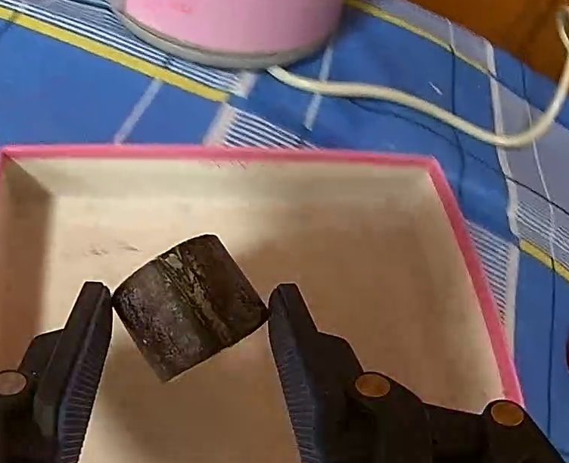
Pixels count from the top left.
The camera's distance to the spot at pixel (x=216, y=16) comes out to 8.1 inches.
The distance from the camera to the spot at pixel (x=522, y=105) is 13.0 inches.
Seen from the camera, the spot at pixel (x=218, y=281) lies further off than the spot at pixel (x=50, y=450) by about 1.9 inches.
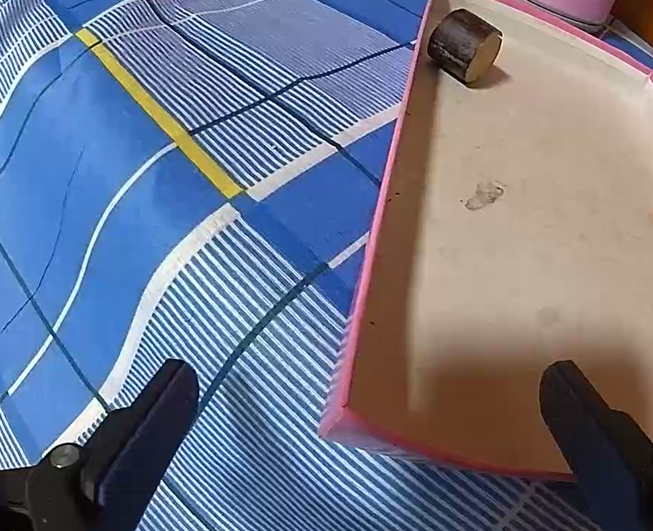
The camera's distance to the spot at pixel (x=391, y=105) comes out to 7.7 inches.
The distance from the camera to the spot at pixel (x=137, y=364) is 6.0 inches.
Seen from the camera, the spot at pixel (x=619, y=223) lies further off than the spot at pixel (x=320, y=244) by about 1.3 inches.
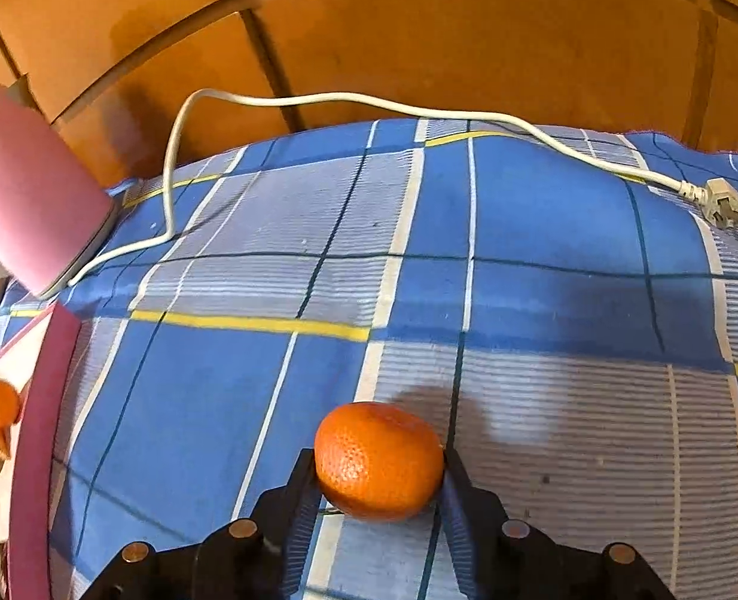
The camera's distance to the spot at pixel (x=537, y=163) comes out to 7.6 inches.
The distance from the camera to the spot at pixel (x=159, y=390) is 6.6 inches.
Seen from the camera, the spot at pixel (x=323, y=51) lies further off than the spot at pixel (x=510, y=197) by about 3.1 inches.
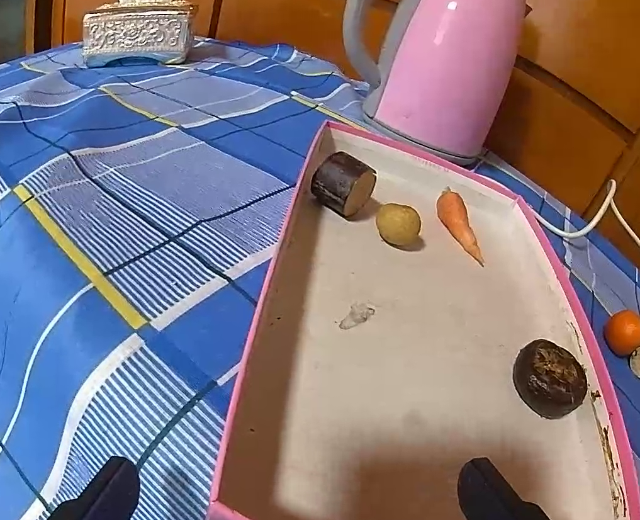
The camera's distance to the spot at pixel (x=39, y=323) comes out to 5.7 inches.
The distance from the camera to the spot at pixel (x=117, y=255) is 6.9 inches.
